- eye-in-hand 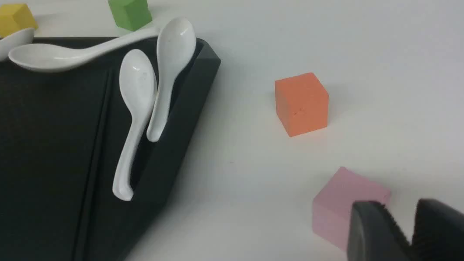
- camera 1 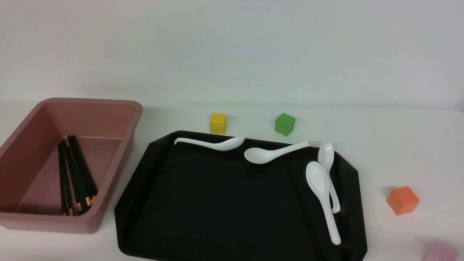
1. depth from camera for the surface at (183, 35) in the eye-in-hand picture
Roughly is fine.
~43 cm
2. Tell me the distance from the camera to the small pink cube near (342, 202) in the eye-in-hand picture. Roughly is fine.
~24 cm
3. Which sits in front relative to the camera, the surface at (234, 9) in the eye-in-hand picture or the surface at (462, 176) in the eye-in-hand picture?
the surface at (462, 176) in the eye-in-hand picture
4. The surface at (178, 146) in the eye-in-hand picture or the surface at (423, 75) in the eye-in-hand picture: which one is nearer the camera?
the surface at (178, 146) in the eye-in-hand picture
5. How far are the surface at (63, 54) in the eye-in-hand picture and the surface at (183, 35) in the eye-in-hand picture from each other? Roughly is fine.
~14 cm
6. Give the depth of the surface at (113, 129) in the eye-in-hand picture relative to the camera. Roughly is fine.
~37 cm
